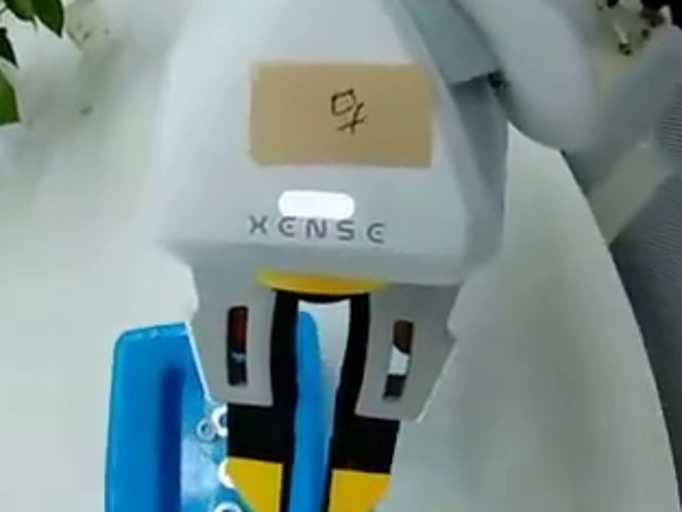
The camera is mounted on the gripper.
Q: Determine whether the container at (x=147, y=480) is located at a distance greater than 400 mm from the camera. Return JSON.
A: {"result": false}
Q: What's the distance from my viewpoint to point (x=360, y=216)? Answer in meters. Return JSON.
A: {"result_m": 0.063}
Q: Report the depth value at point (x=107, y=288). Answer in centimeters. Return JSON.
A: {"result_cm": 33.6}
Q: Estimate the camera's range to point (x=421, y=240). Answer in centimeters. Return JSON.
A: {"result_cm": 6.3}
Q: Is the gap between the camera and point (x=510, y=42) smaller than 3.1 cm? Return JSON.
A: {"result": false}
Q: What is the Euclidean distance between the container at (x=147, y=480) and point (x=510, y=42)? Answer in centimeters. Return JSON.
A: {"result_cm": 28.1}
